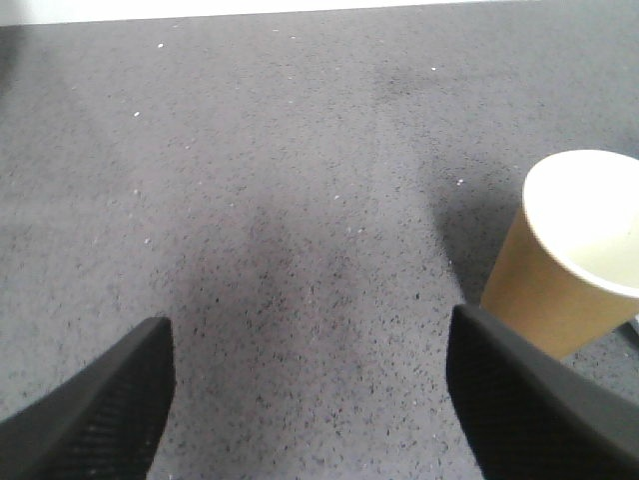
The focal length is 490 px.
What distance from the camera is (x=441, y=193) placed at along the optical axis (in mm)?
410

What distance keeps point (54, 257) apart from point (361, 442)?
259 mm

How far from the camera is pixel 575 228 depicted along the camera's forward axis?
0.984 feet

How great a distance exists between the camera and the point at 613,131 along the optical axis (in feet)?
1.487

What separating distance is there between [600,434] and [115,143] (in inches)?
17.51

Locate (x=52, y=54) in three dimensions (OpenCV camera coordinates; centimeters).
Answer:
(-26.9, -17.2, 52.3)

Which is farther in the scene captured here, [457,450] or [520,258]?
[457,450]

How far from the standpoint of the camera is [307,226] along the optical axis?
0.390m

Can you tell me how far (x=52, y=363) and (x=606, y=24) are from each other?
0.638 meters

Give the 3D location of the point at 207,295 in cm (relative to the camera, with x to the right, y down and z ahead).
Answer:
(-7.2, 5.5, 35.2)

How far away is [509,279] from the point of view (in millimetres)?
285

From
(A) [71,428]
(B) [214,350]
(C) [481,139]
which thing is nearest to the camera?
(A) [71,428]

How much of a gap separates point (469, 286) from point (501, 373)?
0.278 m

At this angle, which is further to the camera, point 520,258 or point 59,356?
point 59,356

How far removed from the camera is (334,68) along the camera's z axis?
0.510 metres

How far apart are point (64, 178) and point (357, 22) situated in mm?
345

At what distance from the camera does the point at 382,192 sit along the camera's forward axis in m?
0.411

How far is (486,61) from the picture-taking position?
0.510 meters

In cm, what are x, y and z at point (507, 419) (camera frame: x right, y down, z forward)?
(3.7, 3.7, 9.1)

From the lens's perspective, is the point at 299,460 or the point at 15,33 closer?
the point at 299,460

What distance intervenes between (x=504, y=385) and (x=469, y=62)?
1.562 feet

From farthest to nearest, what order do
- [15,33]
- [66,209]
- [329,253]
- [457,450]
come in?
1. [15,33]
2. [66,209]
3. [329,253]
4. [457,450]

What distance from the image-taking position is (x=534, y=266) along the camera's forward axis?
25.6 cm
